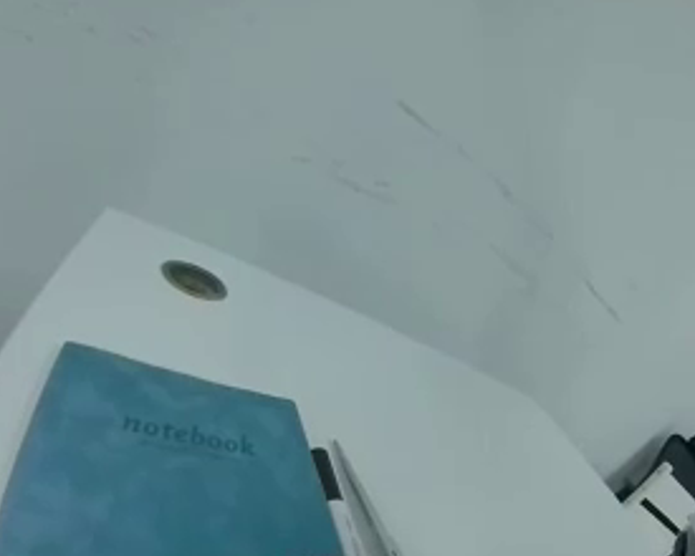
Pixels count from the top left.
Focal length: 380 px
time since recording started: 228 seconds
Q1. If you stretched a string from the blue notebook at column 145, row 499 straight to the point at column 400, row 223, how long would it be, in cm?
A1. 68.4

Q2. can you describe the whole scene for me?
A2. it's a white desk against a pale wall covered in scuff marks, seen at a tilt. a blue-teal notebook lies on the desk with some slim pen-like items beside it, and there's a round cable hole near the back. a black and white object is partly visible at the right edge.

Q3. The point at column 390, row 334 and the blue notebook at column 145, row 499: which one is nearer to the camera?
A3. blue notebook at column 145, row 499

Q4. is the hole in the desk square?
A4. no, the hole in the desk is round.

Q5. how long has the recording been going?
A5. 228 seconds

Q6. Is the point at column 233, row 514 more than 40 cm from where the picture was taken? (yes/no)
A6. No.

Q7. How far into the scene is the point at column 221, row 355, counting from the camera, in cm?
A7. 26.9

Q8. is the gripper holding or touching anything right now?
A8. no gripper fingers can be clearly made out, so i can't see it holding or touching anything.

